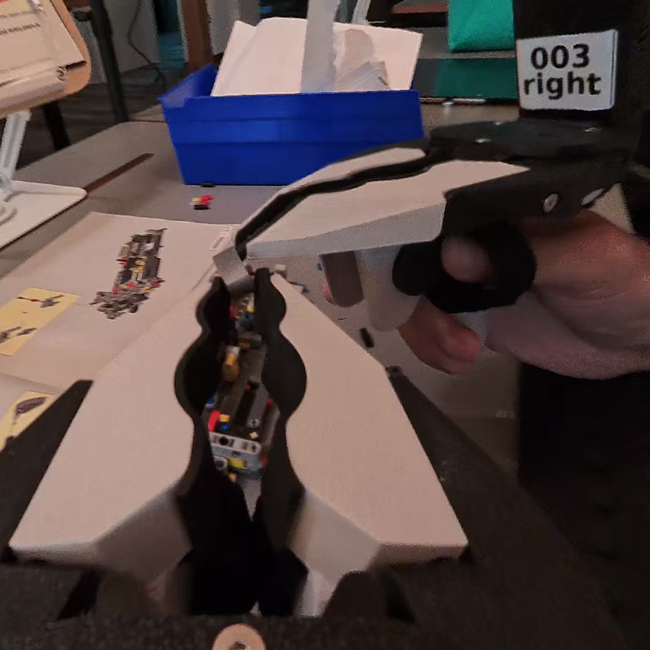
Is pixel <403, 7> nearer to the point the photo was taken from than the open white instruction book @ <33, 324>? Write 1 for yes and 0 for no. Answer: 0
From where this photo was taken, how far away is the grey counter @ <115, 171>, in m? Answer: About 0.599 m
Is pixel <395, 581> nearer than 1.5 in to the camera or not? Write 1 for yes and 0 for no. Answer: 0
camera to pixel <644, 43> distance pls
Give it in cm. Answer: About 19.8 cm
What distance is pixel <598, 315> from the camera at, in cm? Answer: About 22.0 cm
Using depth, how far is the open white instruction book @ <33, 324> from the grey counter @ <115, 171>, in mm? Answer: About 355 mm
